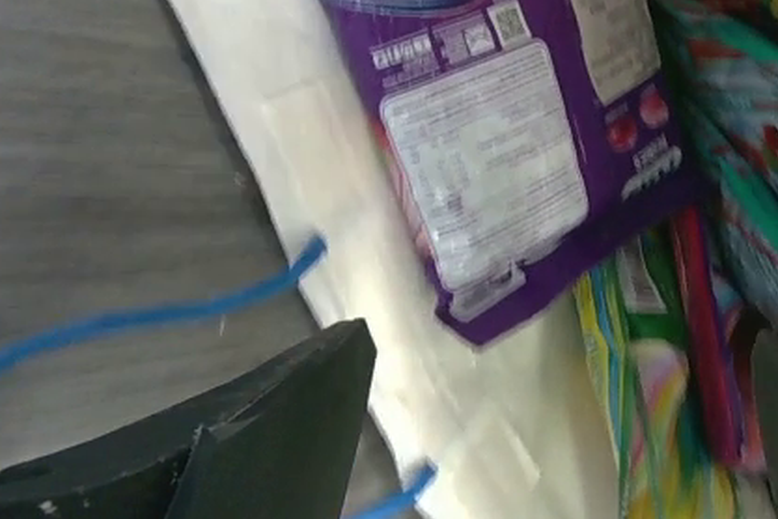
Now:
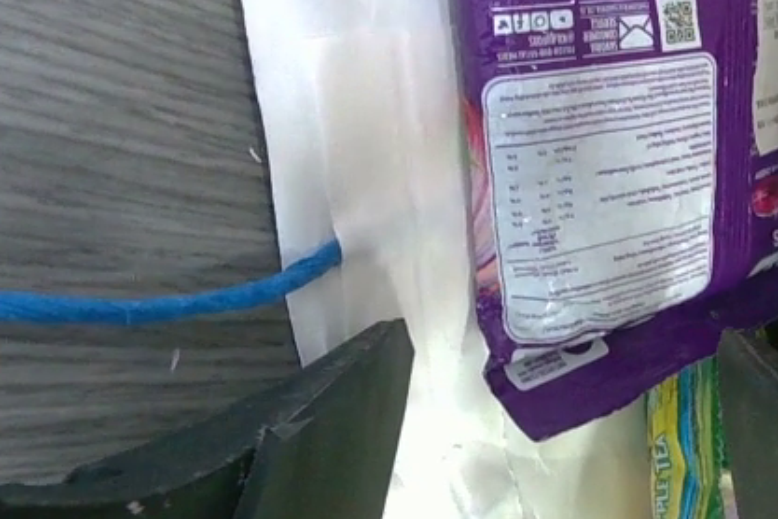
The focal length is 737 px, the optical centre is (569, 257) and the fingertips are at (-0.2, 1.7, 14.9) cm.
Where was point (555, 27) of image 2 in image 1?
[418, 51]
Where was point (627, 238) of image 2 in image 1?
[515, 191]
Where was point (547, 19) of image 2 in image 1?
[411, 47]
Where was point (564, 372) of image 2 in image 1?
[496, 301]
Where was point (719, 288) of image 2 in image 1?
[598, 211]
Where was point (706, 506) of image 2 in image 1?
[623, 369]
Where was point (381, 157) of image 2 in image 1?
[332, 174]
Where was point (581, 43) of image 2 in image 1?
[441, 58]
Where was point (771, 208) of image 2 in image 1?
[626, 141]
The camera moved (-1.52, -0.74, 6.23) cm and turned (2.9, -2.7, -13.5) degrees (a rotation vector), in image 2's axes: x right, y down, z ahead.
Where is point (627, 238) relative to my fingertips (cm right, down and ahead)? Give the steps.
Match in image 1: (515, 191)
Lens distortion: small
Corrected for the turn = (515, 191) rotated by (-2.9, 2.7, 13.5) degrees = (562, 222)
Disparity in x = 562 - 627 = -65 px
Pixels from centre = 562 - 569 = -7 px
Depth = (focal length · move right - pixels from centre · move ahead) / disparity = (737 · (-1.52) - (-7) · 6.23) / (-65) = (-1120.24 - (-43.61)) / (-65) = -1076.63 / (-65) = 16.6 cm
Right of the camera = (x - centre x) · depth / focal length = (627 - 569) · 16.6 / 737 = 1.3 cm
Down from the camera = (y - centre y) · depth / focal length = (238 - 257) · 16.6 / 737 = -0.4 cm
Offset = (right, down, depth) - fingertips = (1.3, -0.4, 16.6) - (-0.2, 1.7, 14.9) = (1.5, -2.1, 1.7) cm
Between the fingers? no
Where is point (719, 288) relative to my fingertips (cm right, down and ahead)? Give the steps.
Match in image 1: (598, 211)
Lens distortion: small
Corrected for the turn = (598, 211) rotated by (-2.9, 2.7, 13.5) degrees = (638, 260)
Disparity in x = 638 - 719 = -81 px
Pixels from centre = 638 - 569 = 69 px
Depth = (focal length · move right - pixels from centre · move ahead) / disparity = (737 · (-1.52) - 69 · 6.23) / (-81) = (-1120.24 - 429.87) / (-81) = -1550.11 / (-81) = 19.1 cm
Right of the camera = (x - centre x) · depth / focal length = (719 - 569) · 19.1 / 737 = 3.9 cm
Down from the camera = (y - centre y) · depth / focal length = (288 - 257) · 19.1 / 737 = 0.8 cm
Offset = (right, down, depth) - fingertips = (3.9, 0.8, 19.1) - (-0.2, 1.7, 14.9) = (4.1, -0.9, 4.2) cm
Between the fingers? no
